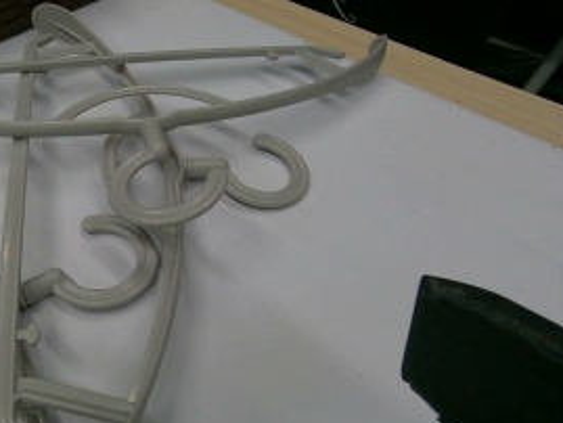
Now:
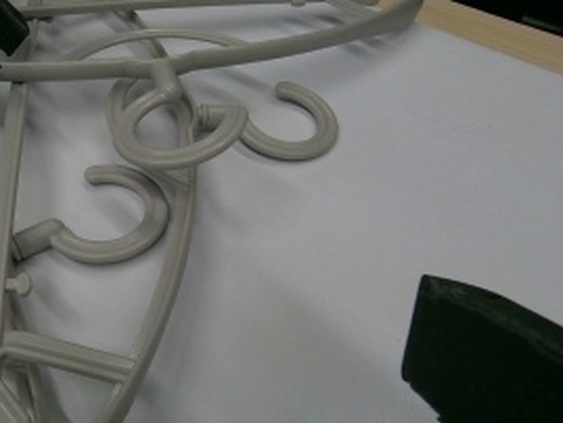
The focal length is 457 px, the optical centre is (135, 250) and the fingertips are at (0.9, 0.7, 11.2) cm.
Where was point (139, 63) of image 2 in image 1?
[130, 122]
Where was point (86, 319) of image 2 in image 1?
[89, 363]
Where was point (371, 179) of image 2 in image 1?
[339, 225]
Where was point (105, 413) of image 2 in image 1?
out of view
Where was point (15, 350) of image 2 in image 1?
[28, 396]
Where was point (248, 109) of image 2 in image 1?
[228, 161]
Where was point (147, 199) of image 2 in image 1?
[139, 248]
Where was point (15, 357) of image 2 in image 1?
[27, 401]
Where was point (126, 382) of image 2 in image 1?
[127, 422]
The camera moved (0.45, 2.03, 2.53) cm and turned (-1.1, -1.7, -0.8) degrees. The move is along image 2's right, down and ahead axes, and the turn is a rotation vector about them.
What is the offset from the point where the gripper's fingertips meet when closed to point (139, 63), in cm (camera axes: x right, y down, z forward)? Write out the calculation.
Same point in image 1: (130, 122)
Lens distortion: small
Without the rotation = (130, 122) rotated by (1.1, 1.7, 0.8) degrees = (145, 112)
Parallax in y = 112 - 63 = 49 px
Pixels from centre = 112 - 250 = -138 px
Depth = (focal length * move down - pixels from centre * move ahead) / parallax = (457 * 2.03 - (-138) * 2.53) / 49 = (927.71 - (-349.14)) / 49 = 1276.85 / 49 = 26.1 cm
Right of the camera = (x - centre x) * depth / focal length = (139 - 135) * 26.1 / 457 = 0.2 cm
Down from the camera = (y - centre y) * depth / focal length = (63 - 250) * 26.1 / 457 = -10.7 cm
From the fingertips = (right, down, depth) - fingertips = (0.2, -10.7, 26.1) - (0.9, 0.7, 11.2) = (-0.7, -11.4, 14.9) cm
Between the fingers? no
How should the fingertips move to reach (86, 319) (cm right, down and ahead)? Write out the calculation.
Same point in image 1: (89, 363)
Lens distortion: small
Without the rotation = (89, 363) rotated by (1.1, 1.7, 0.8) degrees = (101, 353)
Parallax in y = 353 - 319 = 34 px
Pixels from centre = 353 - 250 = 103 px
Depth = (focal length * move down - pixels from centre * move ahead) / parallax = (457 * 2.03 - 103 * 2.53) / 34 = (927.71 - 260.59) / 34 = 667.12 / 34 = 19.6 cm
Right of the camera = (x - centre x) * depth / focal length = (86 - 135) * 19.6 / 457 = -2.1 cm
Down from the camera = (y - centre y) * depth / focal length = (319 - 250) * 19.6 / 457 = 3.0 cm
From the fingertips = (right, down, depth) - fingertips = (-2.1, 3.0, 19.6) - (0.9, 0.7, 11.2) = (-3.0, 2.3, 8.4) cm
Between the fingers? no
